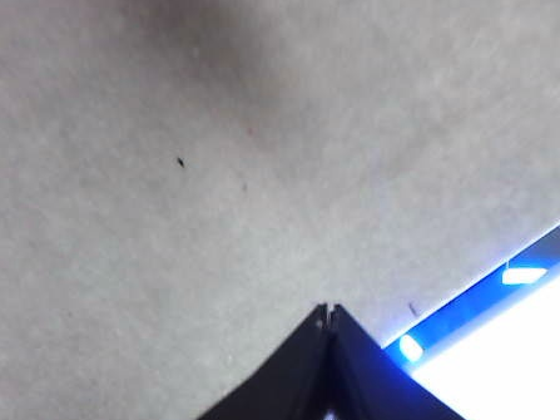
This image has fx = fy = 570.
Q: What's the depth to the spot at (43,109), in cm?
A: 33.0
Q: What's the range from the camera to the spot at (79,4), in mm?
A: 333
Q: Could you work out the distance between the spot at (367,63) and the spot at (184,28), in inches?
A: 4.2
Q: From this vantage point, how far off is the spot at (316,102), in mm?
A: 333
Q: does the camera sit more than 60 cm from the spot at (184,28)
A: no
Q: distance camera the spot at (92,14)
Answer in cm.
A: 33.3
